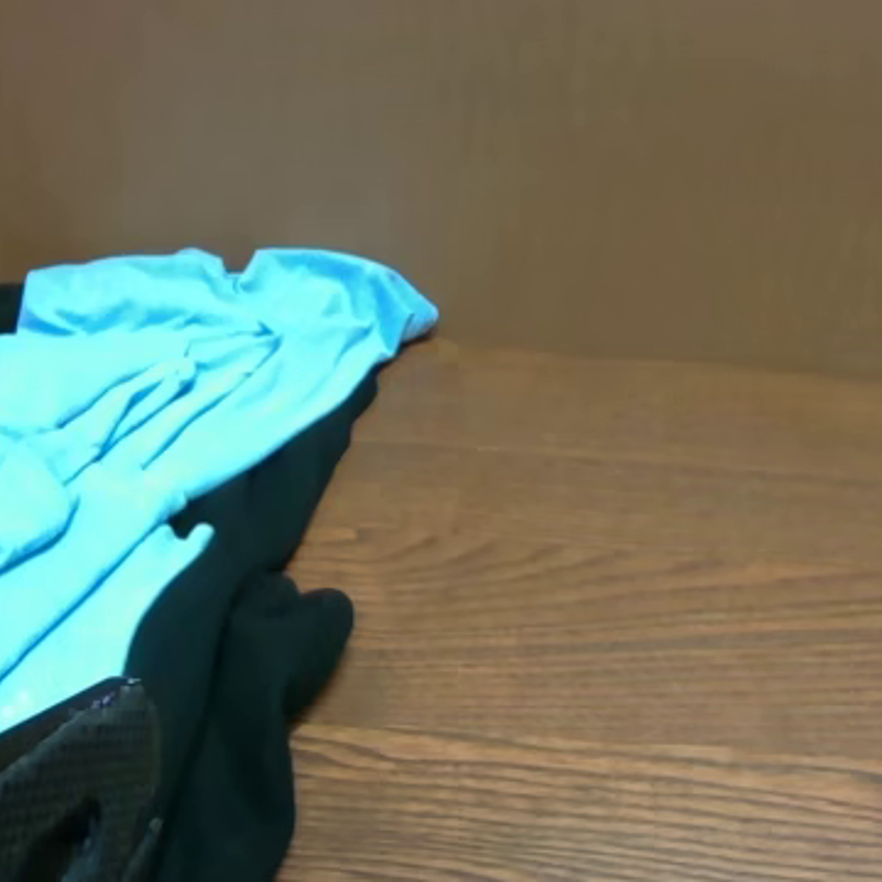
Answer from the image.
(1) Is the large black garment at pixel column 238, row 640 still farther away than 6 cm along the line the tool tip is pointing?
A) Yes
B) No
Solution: A
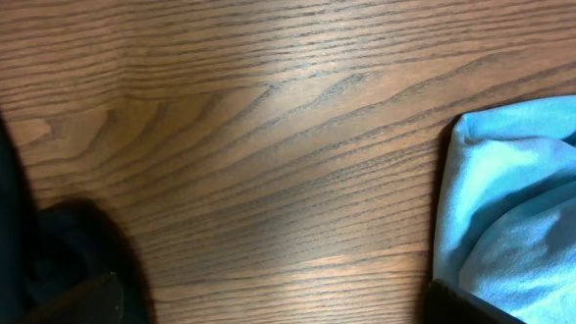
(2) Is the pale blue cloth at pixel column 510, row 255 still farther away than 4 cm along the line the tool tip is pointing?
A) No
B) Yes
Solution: B
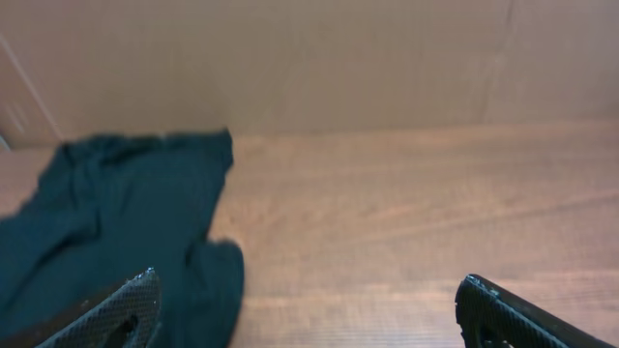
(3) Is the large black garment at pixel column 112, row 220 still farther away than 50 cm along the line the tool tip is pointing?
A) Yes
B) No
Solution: B
